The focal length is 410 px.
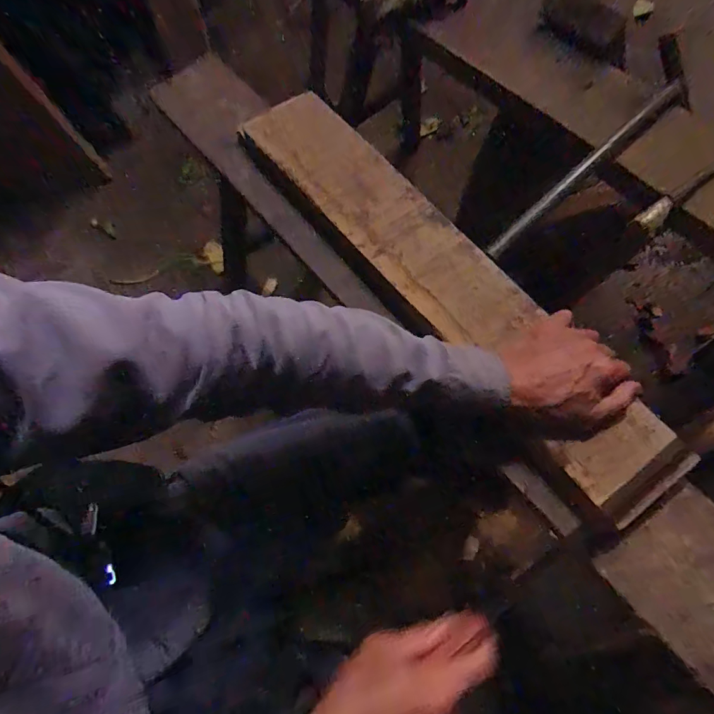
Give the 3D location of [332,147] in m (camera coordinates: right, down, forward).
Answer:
(-0.034, -0.284, 0.552)

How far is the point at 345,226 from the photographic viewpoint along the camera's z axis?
52.1cm

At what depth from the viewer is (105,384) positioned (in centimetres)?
22.5

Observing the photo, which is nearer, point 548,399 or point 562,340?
point 548,399

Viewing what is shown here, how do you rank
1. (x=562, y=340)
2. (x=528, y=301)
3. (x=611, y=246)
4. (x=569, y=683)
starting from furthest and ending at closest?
(x=611, y=246)
(x=528, y=301)
(x=562, y=340)
(x=569, y=683)

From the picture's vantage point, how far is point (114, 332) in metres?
0.23

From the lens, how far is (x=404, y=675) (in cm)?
30.9

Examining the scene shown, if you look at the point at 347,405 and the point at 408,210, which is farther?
the point at 408,210

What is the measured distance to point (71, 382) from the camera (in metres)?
0.21

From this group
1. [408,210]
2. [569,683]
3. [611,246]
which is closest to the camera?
[569,683]

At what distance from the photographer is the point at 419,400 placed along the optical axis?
34.4cm

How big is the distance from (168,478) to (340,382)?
0.14 meters

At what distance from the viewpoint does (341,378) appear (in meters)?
0.32

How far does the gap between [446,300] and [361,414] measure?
20.1 centimetres

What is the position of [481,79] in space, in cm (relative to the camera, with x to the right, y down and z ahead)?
(13.8, -30.8, 45.2)

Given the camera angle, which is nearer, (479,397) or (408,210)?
(479,397)

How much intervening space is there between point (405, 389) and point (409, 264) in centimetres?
20.1

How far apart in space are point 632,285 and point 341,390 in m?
0.50

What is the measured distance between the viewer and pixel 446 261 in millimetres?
485

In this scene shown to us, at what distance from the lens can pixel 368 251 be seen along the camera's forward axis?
49.2cm

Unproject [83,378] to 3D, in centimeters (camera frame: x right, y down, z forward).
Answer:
(-14.6, 1.2, 21.7)

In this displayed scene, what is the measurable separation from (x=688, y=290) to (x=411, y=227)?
39.3 cm

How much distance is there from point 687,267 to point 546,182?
222 mm
